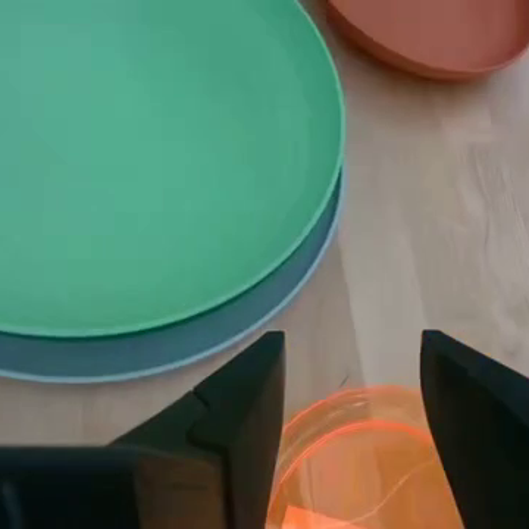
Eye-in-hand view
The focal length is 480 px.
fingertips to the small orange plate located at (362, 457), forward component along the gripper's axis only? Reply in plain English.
The approach-axis offset between the TCP and the small orange plate located at (362, 457) is 95 millimetres.
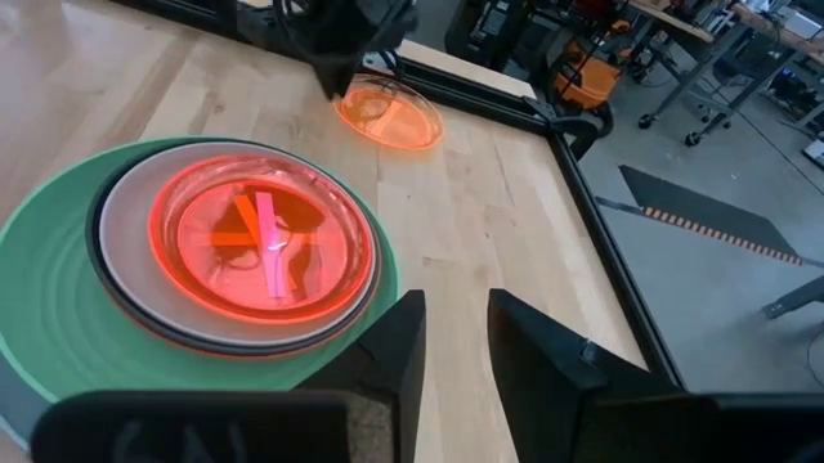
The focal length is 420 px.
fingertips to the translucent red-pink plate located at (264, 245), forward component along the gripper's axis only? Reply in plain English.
The approach-axis offset between the TCP and the translucent red-pink plate located at (264, 245) is 189 millimetres.
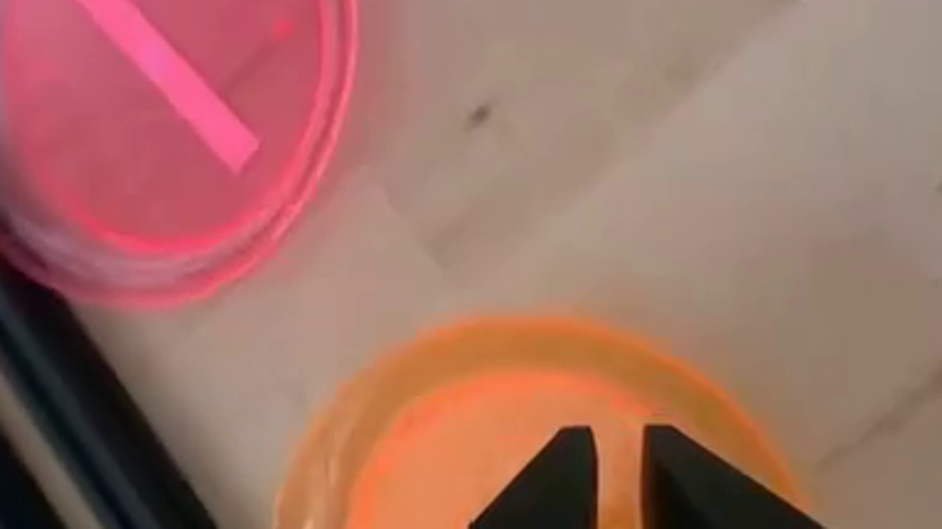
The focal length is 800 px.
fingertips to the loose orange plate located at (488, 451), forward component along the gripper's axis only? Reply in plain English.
The approach-axis offset between the TCP and the loose orange plate located at (488, 451) is 103 millimetres.
